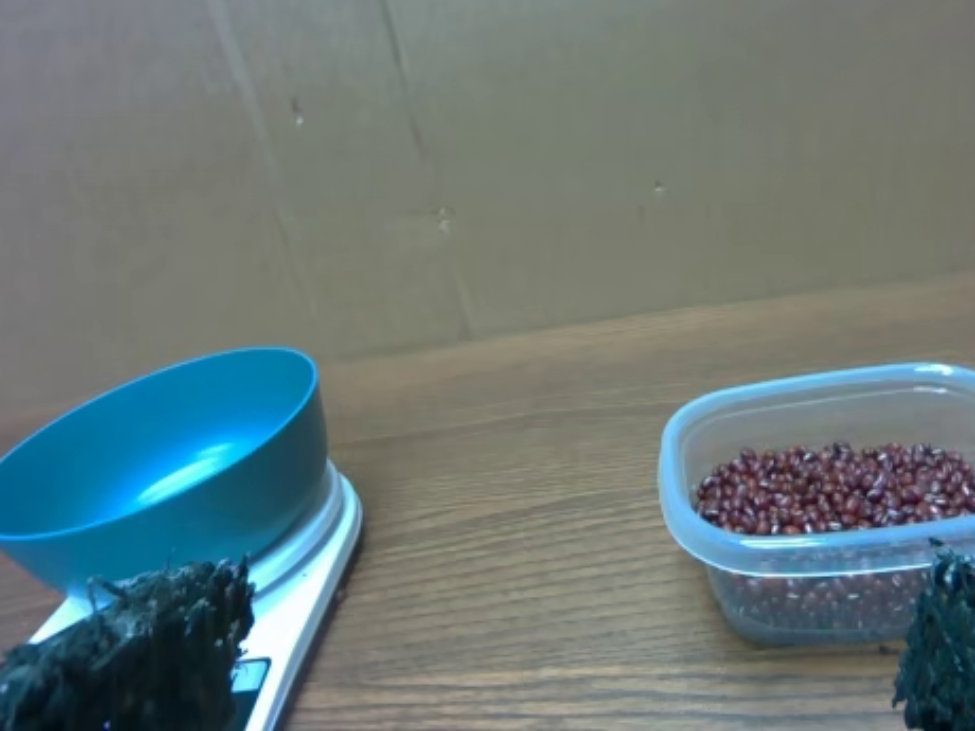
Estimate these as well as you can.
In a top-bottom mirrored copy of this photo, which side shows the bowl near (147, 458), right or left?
left
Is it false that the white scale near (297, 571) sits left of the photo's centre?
no
